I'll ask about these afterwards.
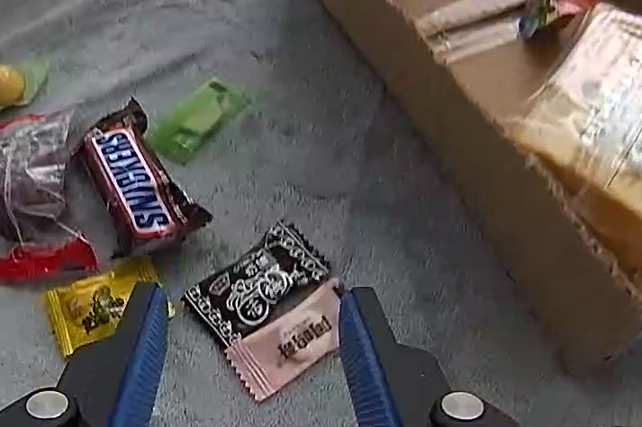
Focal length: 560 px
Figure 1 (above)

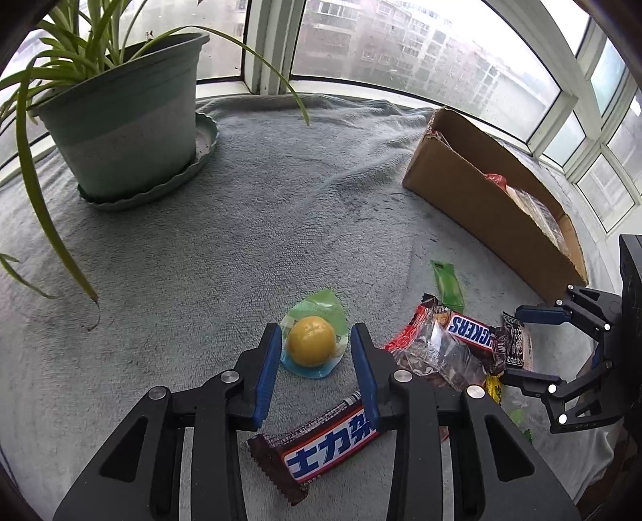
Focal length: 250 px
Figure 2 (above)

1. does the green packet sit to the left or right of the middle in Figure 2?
right
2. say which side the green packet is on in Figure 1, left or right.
left
